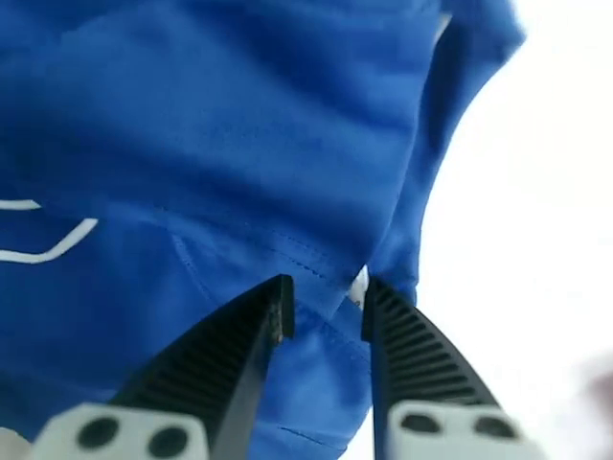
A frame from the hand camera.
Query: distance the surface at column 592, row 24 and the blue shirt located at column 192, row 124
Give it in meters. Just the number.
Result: 0.112
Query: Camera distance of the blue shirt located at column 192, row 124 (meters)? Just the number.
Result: 0.123
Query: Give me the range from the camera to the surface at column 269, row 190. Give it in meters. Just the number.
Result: 0.129
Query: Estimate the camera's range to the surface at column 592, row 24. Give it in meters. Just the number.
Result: 0.115
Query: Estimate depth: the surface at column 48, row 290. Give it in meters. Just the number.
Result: 0.146
